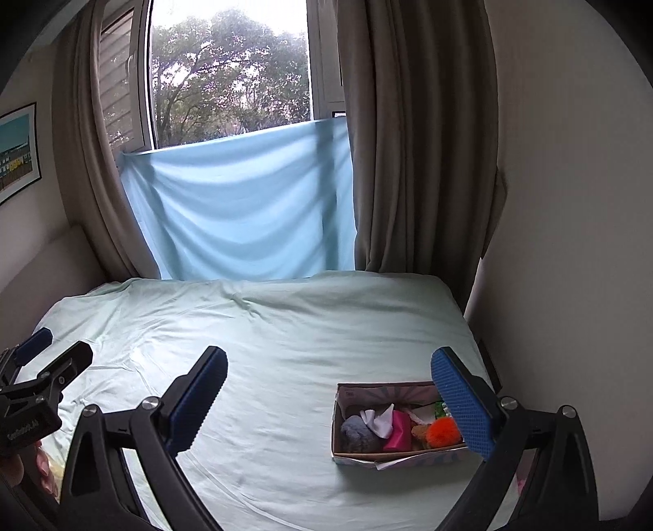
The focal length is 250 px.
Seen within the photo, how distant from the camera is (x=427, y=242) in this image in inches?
37.31

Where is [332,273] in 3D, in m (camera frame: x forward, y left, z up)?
(0.978, -0.024, 0.026)

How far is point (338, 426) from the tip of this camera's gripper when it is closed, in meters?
0.426

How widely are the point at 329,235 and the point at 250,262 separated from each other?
42.7cm

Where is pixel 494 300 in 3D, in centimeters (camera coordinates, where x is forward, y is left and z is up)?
(79.6, -63.5, -7.8)

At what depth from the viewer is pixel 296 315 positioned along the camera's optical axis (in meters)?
0.845

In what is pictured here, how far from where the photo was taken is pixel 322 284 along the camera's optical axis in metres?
0.910

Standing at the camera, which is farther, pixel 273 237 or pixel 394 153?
pixel 273 237

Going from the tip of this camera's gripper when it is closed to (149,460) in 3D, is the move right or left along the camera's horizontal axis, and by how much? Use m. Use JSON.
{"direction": "left", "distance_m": 0.050}

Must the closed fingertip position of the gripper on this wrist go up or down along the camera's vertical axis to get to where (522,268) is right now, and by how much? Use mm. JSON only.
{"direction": "up", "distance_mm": 74}

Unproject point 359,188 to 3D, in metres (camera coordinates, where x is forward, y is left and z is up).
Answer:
(0.818, -0.112, 0.312)

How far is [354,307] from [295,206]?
0.532 m

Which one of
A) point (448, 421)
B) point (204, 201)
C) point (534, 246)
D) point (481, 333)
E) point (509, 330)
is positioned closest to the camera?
point (448, 421)

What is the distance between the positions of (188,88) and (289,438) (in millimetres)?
1419

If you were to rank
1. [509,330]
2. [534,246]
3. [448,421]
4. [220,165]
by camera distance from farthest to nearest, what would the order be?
1. [220,165]
2. [509,330]
3. [534,246]
4. [448,421]

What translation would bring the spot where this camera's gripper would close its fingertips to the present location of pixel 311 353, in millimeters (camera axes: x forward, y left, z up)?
(584, 47, -179)

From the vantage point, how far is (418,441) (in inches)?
17.98

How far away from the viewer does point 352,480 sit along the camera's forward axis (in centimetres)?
41.1

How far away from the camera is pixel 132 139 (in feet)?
2.838

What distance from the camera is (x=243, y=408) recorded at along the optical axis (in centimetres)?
57.6

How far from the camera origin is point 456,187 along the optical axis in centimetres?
80.9

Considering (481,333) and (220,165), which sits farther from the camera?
(220,165)

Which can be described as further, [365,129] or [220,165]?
[220,165]

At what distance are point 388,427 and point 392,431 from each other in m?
0.015

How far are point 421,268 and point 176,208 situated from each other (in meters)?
1.219

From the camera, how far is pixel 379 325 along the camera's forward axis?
77.8 cm

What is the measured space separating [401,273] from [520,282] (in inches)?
17.67
